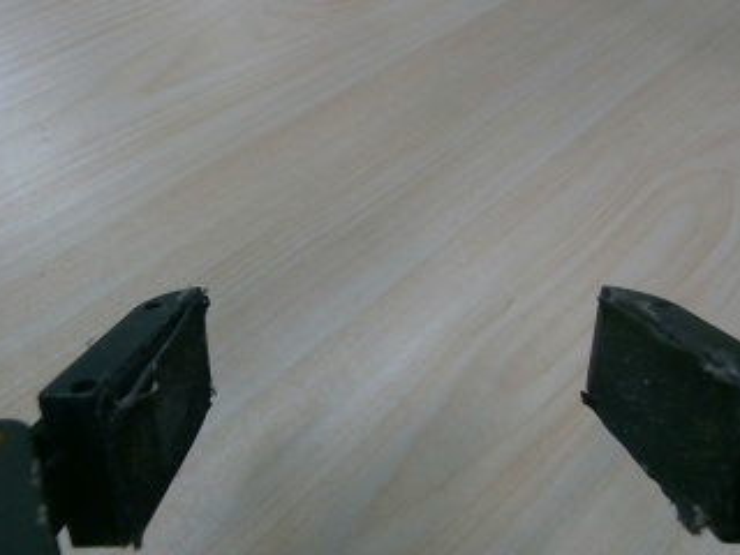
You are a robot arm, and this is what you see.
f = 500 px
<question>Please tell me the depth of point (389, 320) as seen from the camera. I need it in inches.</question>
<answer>Maybe 5.8 in.</answer>
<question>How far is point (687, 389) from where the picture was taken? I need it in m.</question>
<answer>0.069 m, roughly.</answer>
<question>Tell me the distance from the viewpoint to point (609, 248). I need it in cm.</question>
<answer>Roughly 16.7 cm.</answer>
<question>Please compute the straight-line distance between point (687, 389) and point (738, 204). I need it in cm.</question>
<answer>roughly 14.8 cm</answer>
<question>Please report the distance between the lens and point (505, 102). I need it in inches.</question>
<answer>Looks like 8.2 in.</answer>
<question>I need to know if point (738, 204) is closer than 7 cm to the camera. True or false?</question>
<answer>false</answer>
